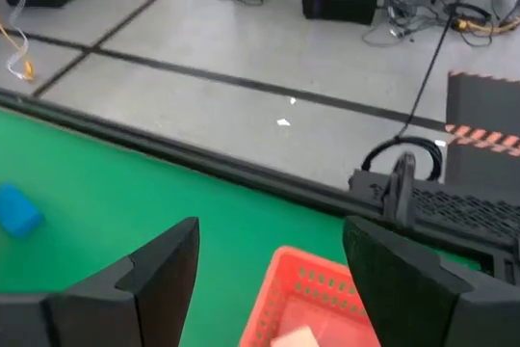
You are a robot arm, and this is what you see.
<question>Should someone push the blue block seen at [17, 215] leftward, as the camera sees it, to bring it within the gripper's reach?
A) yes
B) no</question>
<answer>B</answer>
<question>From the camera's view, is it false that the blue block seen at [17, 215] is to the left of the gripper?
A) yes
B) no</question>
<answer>B</answer>
